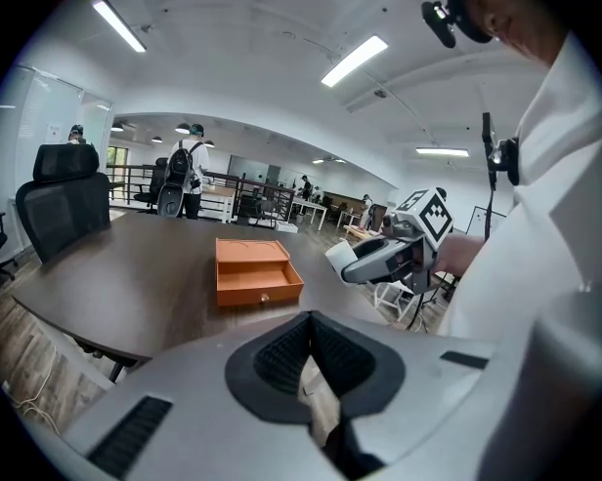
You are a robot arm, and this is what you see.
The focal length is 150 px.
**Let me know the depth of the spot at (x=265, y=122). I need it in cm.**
263.2

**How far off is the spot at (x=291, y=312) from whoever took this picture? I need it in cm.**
38.3

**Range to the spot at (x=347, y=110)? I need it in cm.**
292.5

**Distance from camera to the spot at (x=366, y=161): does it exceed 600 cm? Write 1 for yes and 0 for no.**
0

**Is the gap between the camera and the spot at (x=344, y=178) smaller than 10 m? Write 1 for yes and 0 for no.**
1

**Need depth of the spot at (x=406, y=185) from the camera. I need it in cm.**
414.1

